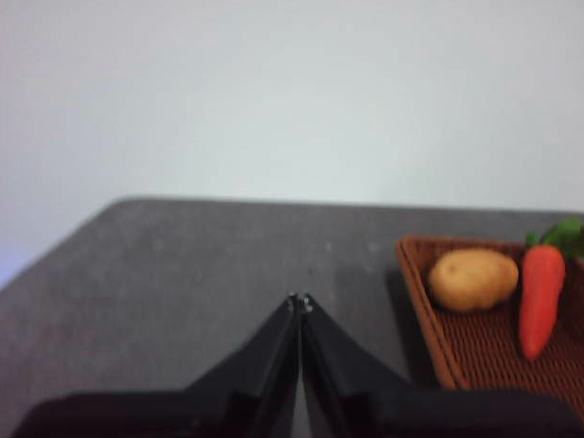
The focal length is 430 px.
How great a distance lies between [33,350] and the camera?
0.377 meters

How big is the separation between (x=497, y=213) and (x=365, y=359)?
767 mm

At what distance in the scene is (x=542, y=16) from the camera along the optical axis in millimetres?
675

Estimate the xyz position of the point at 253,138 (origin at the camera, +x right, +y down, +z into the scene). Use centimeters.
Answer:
(-6.7, -13.8, 74.0)

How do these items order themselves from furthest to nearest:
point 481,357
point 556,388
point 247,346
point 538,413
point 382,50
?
point 382,50 > point 481,357 > point 556,388 > point 247,346 > point 538,413

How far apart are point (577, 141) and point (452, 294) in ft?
1.687

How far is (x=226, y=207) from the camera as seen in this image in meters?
0.744

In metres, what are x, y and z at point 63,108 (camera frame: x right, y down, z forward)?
(-0.374, -0.182, 0.718)

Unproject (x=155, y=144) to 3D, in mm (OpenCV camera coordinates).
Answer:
(-233, -128, 741)

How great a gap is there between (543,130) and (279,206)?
0.474 meters

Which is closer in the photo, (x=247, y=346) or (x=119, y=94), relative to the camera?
(x=247, y=346)

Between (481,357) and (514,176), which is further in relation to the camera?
(514,176)

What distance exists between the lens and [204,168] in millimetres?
758

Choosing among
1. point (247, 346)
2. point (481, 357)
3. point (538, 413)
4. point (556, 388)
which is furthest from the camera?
point (481, 357)

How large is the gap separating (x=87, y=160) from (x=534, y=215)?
79.4 cm

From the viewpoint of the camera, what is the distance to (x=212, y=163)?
75.4cm

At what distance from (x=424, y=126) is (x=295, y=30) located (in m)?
0.265

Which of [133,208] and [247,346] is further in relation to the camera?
[133,208]

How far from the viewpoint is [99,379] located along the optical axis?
13.69 inches

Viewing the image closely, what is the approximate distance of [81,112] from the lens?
0.721m

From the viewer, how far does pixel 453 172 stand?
764 millimetres

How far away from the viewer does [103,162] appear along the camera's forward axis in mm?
751

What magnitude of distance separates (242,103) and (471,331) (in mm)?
500
